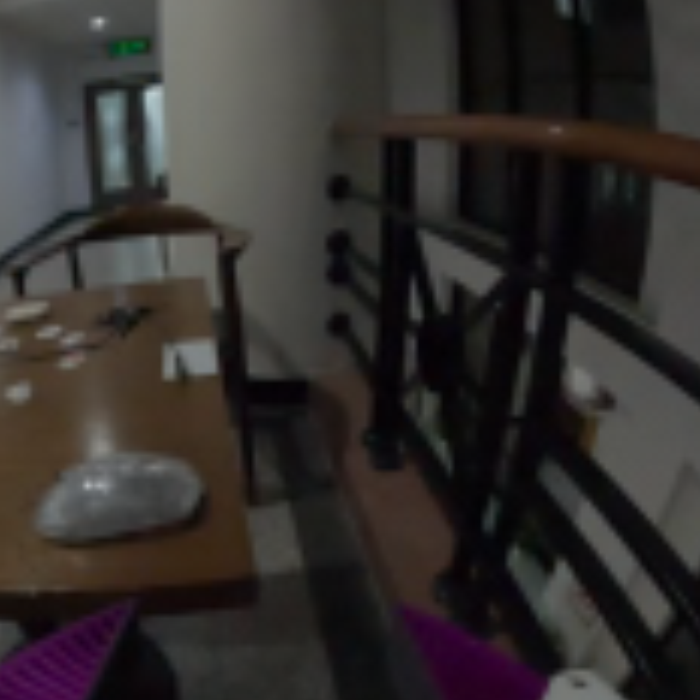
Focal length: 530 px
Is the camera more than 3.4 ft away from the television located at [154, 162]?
No television in this image

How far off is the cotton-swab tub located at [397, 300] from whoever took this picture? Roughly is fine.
Not in view

Does the spot at pixel [328, 642] lie farther from the camera than the wooden handrail located at [600, 141]?
Yes

Give the pixel coordinates of the grey computer mouse.
[123, 491]

Q: distance between the corridor located at [39, 81] and the spot at pixel [69, 45]? Roughly is fine.
3 ft

